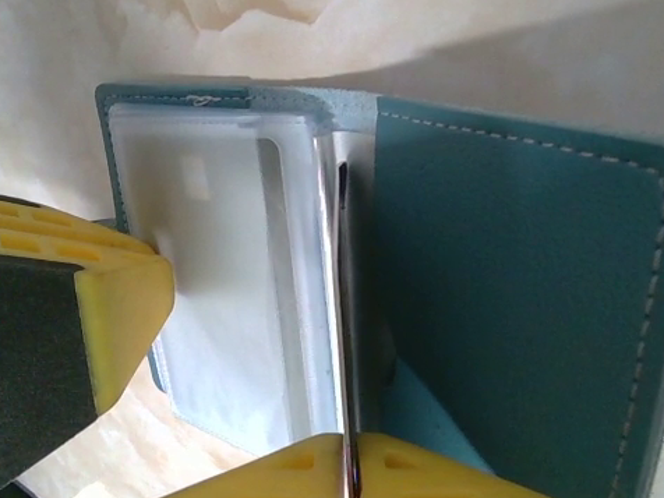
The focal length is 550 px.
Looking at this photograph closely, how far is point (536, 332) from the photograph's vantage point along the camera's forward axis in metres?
0.09

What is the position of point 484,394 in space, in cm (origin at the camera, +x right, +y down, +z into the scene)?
(2.6, 2.5, 9.3)

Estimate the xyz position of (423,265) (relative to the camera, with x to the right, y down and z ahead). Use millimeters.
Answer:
(16, 3, 98)

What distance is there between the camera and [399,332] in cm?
10.4

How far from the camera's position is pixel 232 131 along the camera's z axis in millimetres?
122

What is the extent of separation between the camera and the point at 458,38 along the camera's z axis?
98 millimetres

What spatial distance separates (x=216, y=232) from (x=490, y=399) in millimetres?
76

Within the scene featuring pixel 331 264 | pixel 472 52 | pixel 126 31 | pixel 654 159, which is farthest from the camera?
pixel 126 31

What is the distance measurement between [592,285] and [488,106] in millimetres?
38

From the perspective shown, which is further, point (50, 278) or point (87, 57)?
point (87, 57)

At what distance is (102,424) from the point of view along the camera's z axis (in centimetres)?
24.5

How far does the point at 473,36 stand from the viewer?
96 mm

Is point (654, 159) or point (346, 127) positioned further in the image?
point (346, 127)

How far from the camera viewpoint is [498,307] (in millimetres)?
89

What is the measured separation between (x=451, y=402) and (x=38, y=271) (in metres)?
0.08

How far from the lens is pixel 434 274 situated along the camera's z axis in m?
0.10

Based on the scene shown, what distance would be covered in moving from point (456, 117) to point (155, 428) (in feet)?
0.59

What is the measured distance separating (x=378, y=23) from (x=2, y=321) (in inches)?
3.61

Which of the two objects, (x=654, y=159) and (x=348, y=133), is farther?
(x=348, y=133)

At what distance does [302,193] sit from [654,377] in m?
0.07

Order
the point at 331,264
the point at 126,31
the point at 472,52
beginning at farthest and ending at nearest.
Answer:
the point at 126,31
the point at 331,264
the point at 472,52

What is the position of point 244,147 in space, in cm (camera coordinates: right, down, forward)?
(-1.9, -2.2, 12.1)

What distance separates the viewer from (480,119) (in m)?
0.09
